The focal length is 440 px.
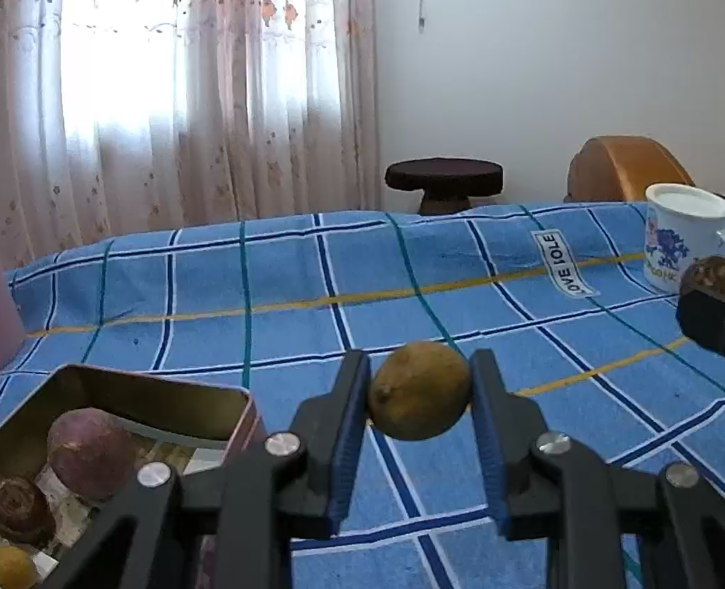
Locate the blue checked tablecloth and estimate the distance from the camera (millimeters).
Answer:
(361, 294), 394 millimeters

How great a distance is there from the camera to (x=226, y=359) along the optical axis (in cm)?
32.3

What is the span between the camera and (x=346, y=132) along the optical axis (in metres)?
2.185

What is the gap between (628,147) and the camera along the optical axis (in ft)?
4.088

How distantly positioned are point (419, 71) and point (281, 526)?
2672 millimetres

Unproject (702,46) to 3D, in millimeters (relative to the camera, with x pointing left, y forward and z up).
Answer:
(-1950, 1607, 1422)

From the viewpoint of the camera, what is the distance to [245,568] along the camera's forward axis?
0.055 m

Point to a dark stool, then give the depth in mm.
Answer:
(443,181), 1999 mm

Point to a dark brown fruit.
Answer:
(17, 509)

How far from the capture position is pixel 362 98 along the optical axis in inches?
89.63

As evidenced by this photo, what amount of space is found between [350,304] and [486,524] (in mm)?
241

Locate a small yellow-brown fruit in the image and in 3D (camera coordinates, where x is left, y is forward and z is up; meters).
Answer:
(421, 391), at (-0.014, 0.106, -0.024)

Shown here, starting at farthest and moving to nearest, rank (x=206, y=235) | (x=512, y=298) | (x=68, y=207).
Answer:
(x=68, y=207), (x=206, y=235), (x=512, y=298)

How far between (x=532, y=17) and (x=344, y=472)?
264.3 cm

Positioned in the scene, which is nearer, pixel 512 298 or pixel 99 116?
pixel 512 298

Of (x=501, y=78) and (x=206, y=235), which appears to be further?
(x=501, y=78)

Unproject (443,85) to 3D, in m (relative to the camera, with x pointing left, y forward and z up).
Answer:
(-0.465, 2.321, 1.242)

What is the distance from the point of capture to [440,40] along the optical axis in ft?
7.248

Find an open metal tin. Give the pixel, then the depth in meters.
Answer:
[100,393], 0.235 meters

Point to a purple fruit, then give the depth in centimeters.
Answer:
[89, 453], 17.3 centimeters

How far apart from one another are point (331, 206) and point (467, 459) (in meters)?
2.085

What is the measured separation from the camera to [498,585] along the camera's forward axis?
14.6cm

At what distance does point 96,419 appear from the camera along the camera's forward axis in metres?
0.189
